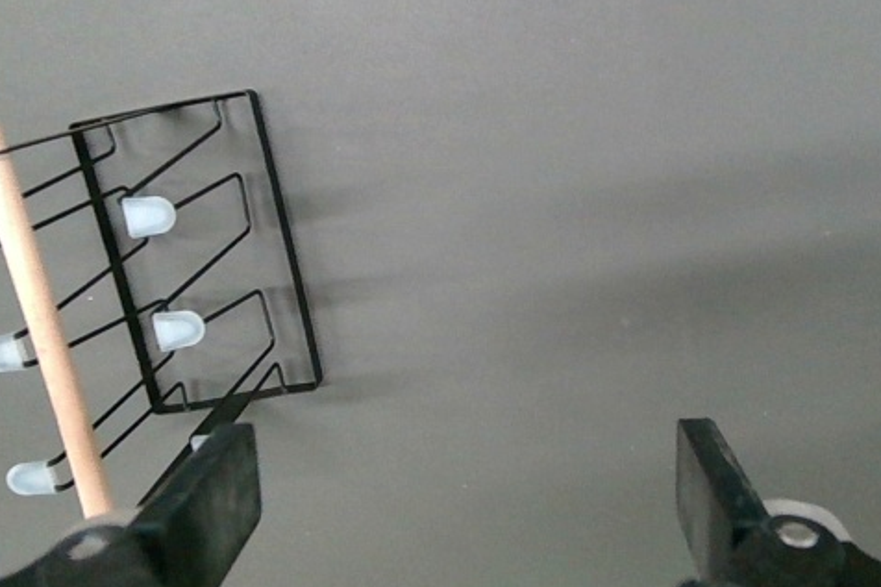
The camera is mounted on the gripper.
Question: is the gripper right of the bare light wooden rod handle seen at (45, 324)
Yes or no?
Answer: yes

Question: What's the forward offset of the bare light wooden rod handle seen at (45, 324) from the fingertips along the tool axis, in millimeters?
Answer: The forward offset of the bare light wooden rod handle seen at (45, 324) from the gripper's fingertips along the tool axis is 188mm.

